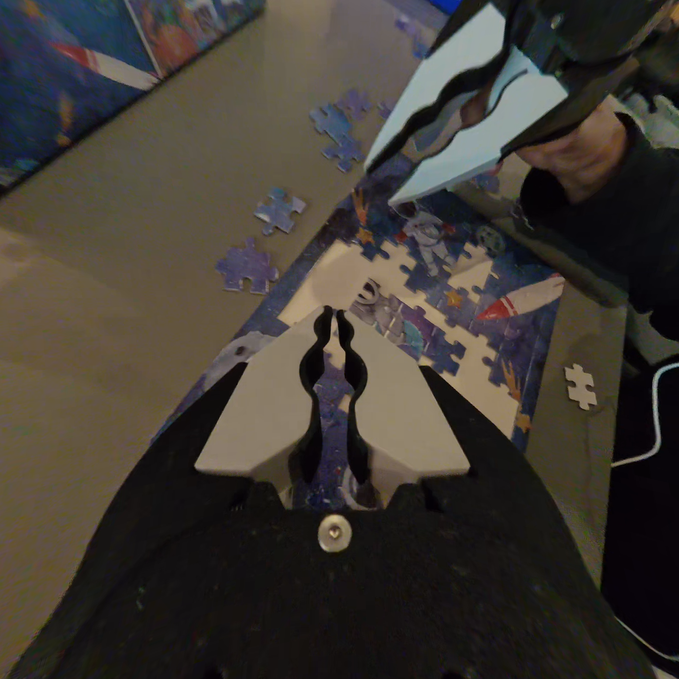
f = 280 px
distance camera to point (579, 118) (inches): 5.9
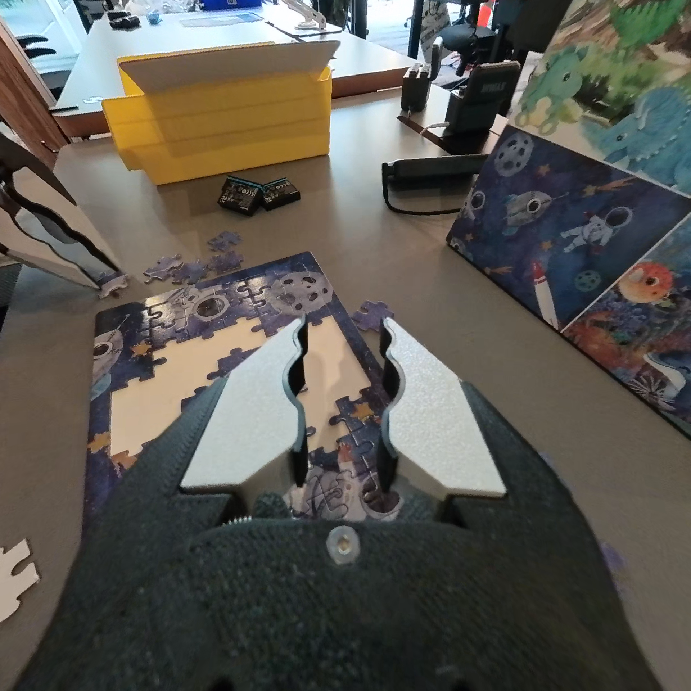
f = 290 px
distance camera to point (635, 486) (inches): 7.1
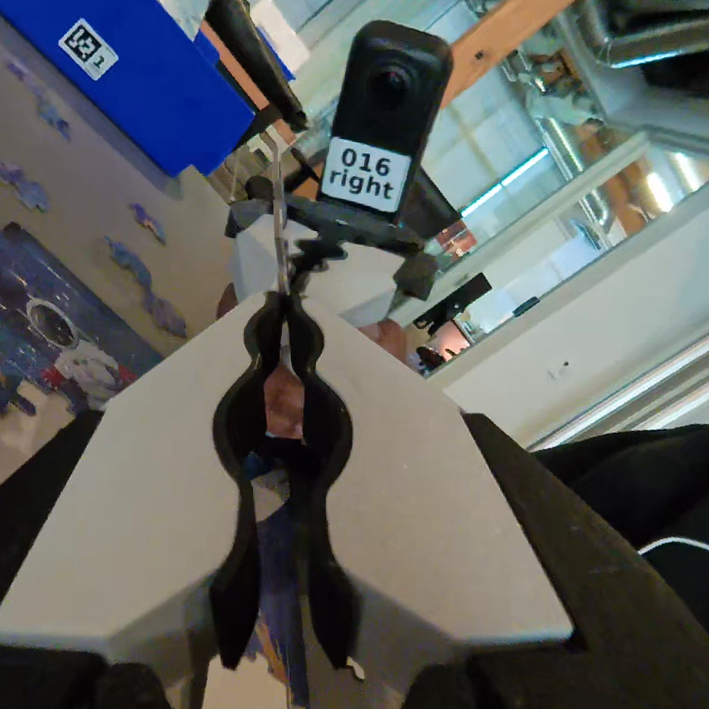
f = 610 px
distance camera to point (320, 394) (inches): 4.1
